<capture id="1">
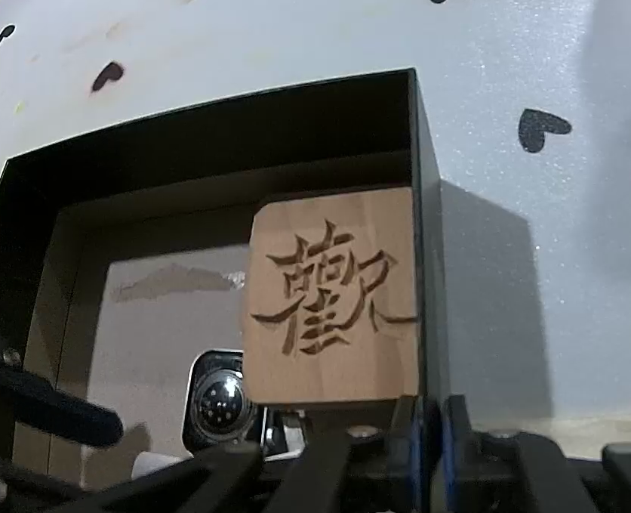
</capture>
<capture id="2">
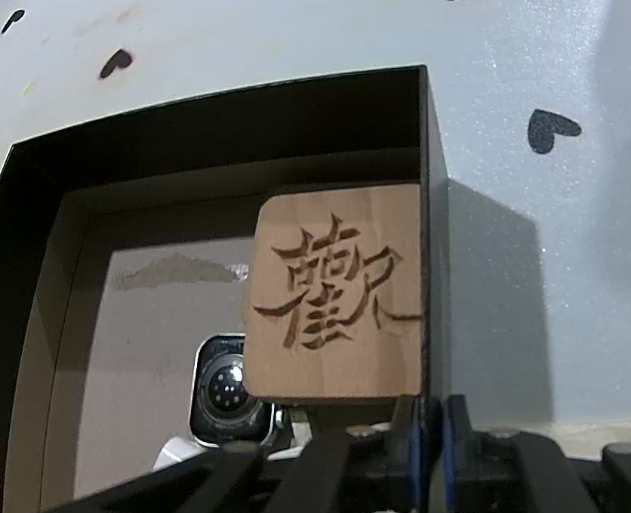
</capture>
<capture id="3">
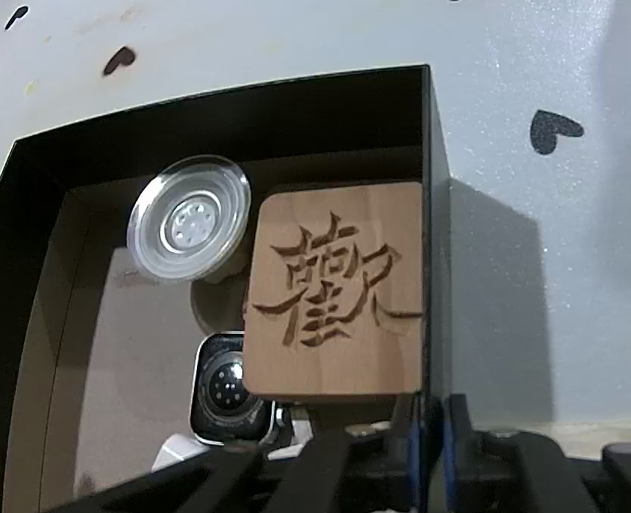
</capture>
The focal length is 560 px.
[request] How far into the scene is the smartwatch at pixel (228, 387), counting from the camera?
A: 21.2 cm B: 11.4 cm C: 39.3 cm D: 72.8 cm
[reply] A
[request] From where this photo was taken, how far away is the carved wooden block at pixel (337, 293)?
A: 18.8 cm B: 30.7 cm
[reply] A
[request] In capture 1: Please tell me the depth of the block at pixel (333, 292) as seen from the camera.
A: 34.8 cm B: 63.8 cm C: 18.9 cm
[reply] C
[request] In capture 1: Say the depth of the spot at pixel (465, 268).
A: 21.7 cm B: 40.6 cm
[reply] A
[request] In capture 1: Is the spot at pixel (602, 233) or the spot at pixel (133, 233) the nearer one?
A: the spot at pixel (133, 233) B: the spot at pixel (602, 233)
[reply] B
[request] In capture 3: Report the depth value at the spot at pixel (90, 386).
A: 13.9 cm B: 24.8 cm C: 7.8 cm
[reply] B
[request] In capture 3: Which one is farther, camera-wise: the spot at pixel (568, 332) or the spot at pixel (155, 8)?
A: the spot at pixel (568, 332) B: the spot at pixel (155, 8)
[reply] B
